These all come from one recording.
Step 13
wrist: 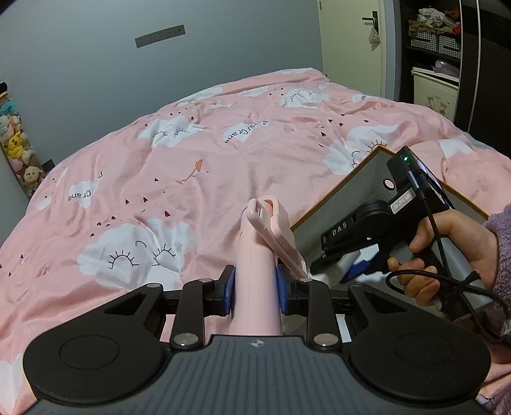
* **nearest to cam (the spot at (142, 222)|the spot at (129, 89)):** The spot at (142, 222)
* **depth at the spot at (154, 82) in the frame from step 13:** 1666 millimetres
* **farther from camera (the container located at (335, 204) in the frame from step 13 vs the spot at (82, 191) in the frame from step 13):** The spot at (82, 191) in the frame from step 13
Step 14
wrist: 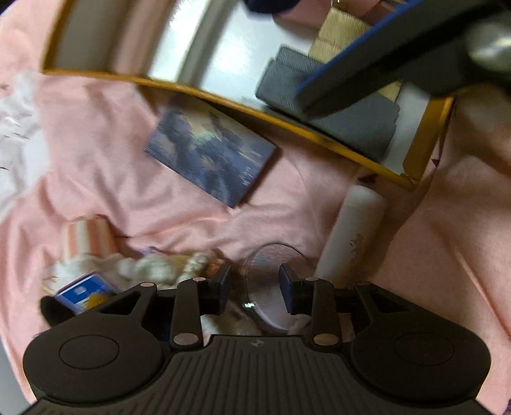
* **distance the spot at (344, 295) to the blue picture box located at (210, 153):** 130 millimetres
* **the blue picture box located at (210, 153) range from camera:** 166 millimetres
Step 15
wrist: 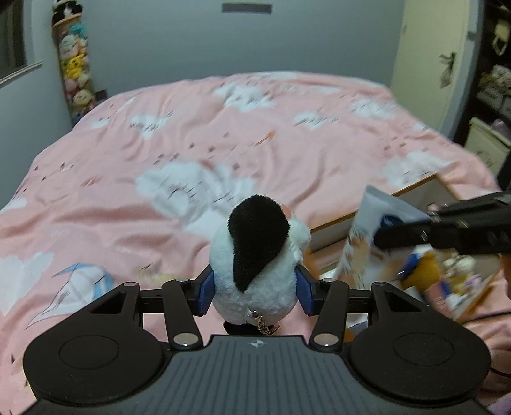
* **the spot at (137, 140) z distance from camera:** 594 millimetres
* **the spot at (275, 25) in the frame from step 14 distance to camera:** 149 millimetres
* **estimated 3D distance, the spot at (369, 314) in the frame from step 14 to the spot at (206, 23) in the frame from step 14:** 233 millimetres
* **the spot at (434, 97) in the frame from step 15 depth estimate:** 1583 millimetres
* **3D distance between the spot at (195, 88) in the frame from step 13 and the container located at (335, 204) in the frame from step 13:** 1993 millimetres
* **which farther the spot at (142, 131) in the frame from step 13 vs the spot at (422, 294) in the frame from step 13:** The spot at (142, 131) in the frame from step 13
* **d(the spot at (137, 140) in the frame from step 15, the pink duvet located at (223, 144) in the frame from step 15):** 256 millimetres
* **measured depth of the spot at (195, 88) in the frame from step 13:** 1864 millimetres
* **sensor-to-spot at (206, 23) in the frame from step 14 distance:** 156 millimetres
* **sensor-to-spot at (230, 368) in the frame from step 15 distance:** 48 millimetres
